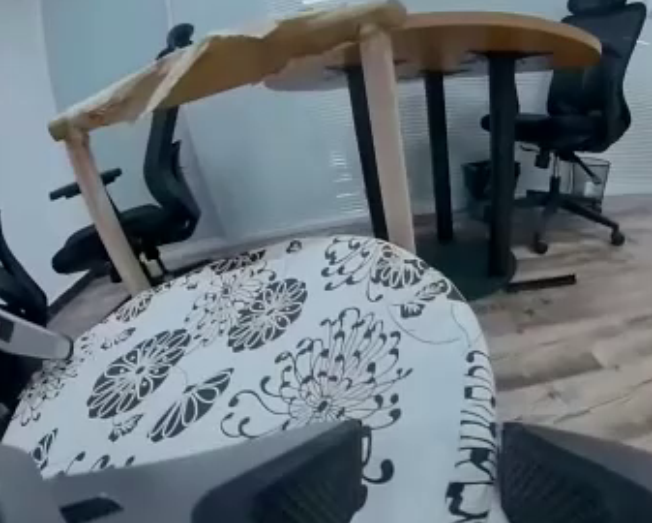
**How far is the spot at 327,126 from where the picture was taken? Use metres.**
1.52 metres

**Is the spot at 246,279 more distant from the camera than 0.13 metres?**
Yes

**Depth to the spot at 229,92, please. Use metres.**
1.52 metres

